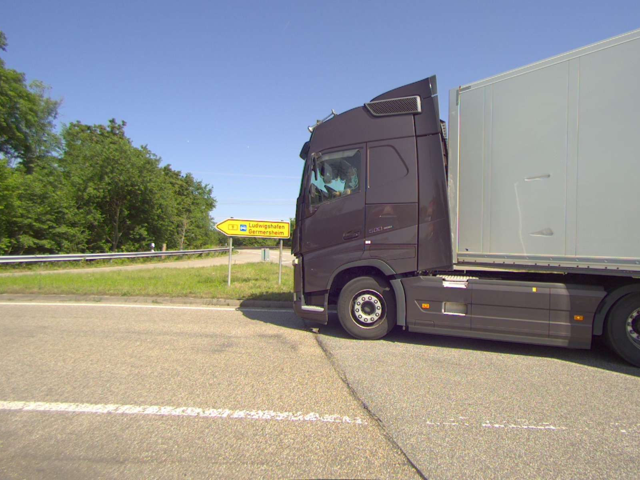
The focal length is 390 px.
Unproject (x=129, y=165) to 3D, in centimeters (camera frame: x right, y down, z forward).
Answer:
(-1455, -547, 3097)

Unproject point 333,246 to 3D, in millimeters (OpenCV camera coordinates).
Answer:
(231, 106, 6463)

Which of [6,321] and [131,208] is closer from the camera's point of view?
[6,321]

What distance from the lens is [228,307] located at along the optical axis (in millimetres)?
8670

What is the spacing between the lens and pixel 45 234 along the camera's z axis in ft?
95.3

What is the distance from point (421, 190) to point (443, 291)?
150 cm

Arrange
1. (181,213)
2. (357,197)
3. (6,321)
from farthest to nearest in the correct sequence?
(181,213) → (6,321) → (357,197)

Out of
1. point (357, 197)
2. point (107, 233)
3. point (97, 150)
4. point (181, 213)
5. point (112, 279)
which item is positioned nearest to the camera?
point (357, 197)

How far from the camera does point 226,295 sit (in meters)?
9.52

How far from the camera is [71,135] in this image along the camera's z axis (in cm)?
3871

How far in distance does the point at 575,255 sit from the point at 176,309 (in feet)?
23.9

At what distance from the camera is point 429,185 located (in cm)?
592

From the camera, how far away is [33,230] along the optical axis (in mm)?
26608

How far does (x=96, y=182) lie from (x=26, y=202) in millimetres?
5024

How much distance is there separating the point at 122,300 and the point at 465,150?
26.5ft

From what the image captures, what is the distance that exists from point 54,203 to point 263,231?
21128 mm

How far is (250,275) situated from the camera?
14.1 m

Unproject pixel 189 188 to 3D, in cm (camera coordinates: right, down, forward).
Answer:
(-2603, -994, 8066)

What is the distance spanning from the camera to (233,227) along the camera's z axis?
12.1 m

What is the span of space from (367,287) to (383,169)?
1794mm

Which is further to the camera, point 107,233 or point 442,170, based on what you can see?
point 107,233

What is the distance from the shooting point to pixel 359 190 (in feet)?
21.3

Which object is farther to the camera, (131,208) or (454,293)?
(131,208)
